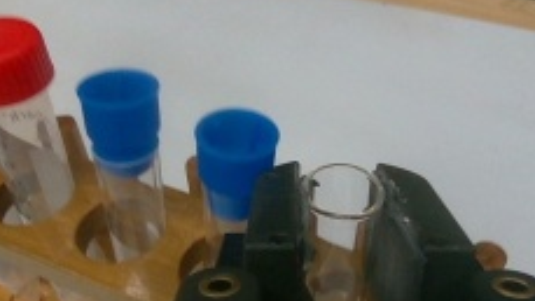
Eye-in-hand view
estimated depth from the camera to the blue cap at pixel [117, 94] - 106 mm
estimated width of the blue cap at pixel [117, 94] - 15 mm
